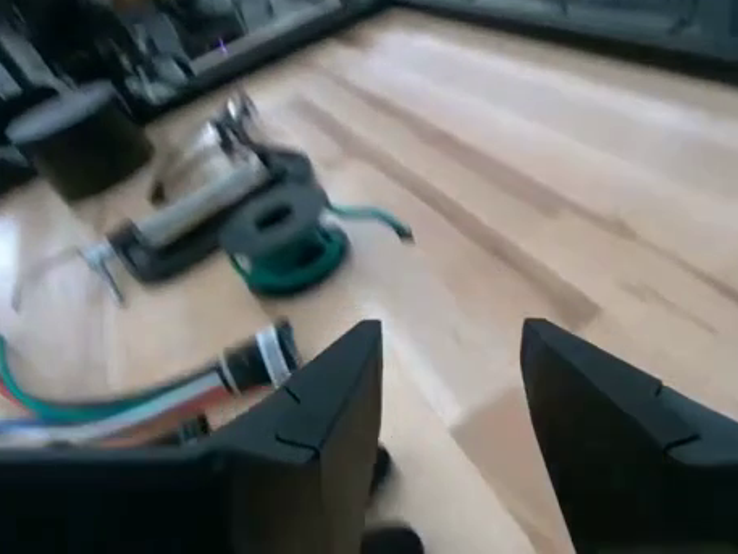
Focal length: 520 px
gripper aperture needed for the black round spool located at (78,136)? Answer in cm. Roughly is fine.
about 9 centimetres
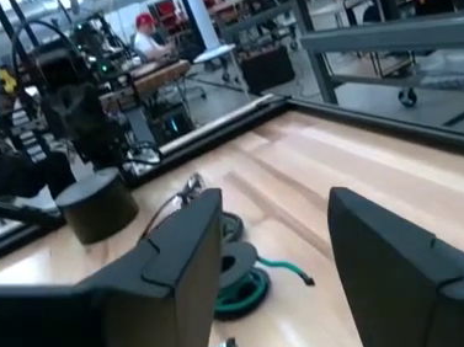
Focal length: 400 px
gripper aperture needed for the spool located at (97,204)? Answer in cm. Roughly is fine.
about 10 centimetres
